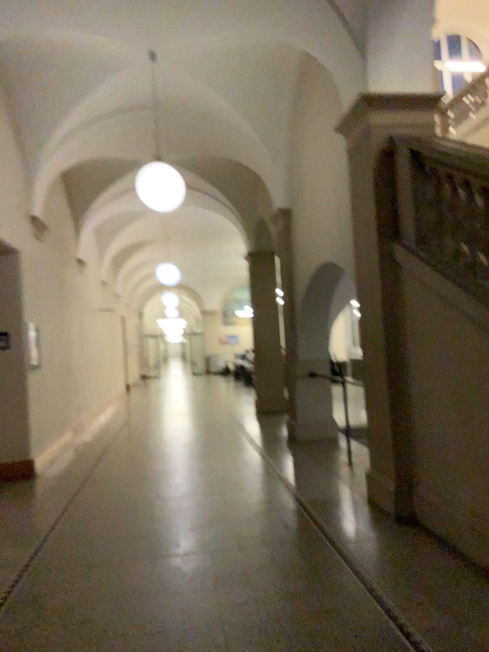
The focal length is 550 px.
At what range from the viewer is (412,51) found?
14.1 ft

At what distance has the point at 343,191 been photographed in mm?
4988

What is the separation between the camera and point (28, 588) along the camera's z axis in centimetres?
333

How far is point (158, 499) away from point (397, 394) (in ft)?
7.76

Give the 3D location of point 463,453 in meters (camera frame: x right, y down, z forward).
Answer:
(1.38, 0.84, 3.42)

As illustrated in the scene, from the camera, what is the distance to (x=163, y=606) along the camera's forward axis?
3021mm

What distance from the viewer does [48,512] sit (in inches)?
188

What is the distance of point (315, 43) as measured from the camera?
15.5 ft

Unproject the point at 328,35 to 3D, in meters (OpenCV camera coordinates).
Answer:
(0.73, -2.42, 4.67)

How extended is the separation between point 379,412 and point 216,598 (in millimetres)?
1951

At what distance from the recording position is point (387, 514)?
4.35 meters

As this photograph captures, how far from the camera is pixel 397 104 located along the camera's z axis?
433 centimetres

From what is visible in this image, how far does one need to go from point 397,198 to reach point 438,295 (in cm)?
96

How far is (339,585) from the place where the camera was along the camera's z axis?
3.14 meters

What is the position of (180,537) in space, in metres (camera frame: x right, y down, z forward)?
(-0.47, 1.62, 4.06)

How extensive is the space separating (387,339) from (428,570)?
1.71 metres

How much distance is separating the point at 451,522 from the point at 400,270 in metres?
1.82

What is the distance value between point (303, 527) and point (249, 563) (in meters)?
0.76
